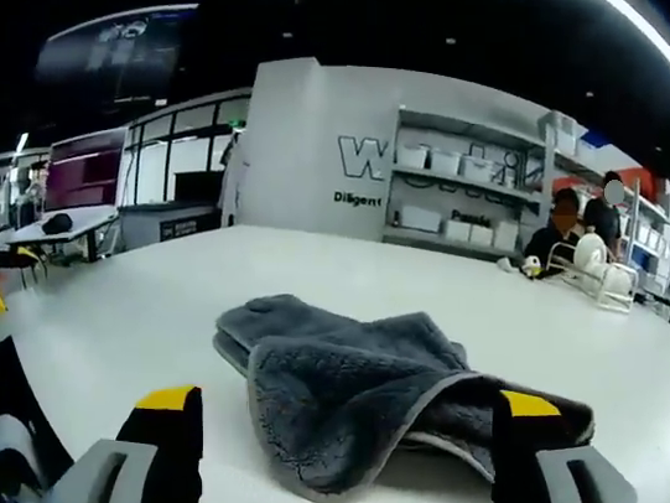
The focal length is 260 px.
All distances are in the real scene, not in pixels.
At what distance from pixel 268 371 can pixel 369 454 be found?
9.5 cm

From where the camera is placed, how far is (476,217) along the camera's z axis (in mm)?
2570

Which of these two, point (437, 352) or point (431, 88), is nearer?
point (437, 352)

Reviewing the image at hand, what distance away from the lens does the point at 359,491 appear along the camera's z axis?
0.396ft

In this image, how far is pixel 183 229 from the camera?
7.533ft

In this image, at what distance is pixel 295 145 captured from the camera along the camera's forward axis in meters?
2.686

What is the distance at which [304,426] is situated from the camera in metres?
0.152

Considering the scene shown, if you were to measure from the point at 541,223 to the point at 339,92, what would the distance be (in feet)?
8.322

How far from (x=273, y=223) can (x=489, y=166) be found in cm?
235.1

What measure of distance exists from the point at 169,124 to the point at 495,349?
533.5 cm

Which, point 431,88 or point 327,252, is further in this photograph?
point 431,88

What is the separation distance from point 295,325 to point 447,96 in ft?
10.170

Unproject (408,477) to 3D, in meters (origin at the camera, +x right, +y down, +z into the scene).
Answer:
(0.056, 0.172, 0.140)

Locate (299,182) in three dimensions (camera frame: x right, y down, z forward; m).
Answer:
(-0.390, -0.752, 2.776)

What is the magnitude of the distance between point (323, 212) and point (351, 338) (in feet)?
9.006

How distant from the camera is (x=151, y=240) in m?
1.950

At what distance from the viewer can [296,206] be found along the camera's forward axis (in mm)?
2838

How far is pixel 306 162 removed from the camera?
8.918ft

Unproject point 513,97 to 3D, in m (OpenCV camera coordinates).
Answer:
(2.101, -1.930, 2.204)

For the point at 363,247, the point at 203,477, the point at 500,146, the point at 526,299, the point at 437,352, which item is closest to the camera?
the point at 203,477

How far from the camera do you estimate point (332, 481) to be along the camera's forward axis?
124 millimetres

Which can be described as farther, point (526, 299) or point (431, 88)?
point (431, 88)

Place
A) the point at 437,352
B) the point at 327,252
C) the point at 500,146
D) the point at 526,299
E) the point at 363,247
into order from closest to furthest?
the point at 437,352 < the point at 526,299 < the point at 327,252 < the point at 363,247 < the point at 500,146
